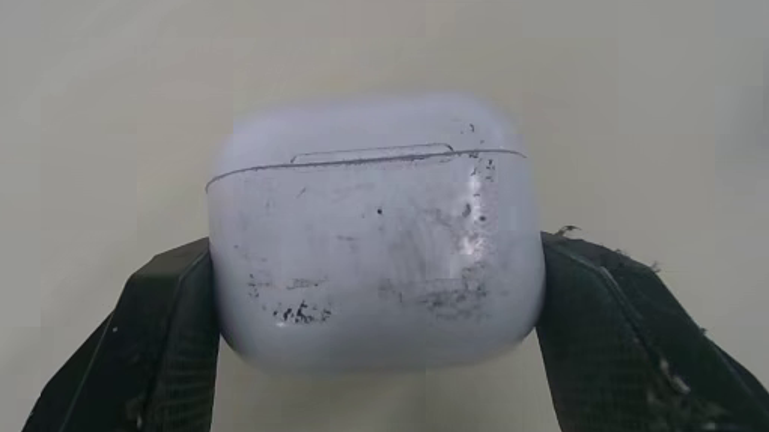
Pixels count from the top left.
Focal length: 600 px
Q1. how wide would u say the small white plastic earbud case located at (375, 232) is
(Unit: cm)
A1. 4.8

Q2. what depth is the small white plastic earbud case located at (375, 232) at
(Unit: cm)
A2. 8.3

